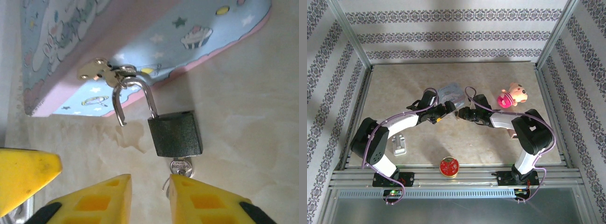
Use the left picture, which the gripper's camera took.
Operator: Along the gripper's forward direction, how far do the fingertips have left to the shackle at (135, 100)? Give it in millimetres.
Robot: 89
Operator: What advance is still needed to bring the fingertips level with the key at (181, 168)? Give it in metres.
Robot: 0.033
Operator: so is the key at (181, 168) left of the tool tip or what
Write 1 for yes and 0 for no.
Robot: 0
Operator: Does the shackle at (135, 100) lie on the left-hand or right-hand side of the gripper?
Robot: left
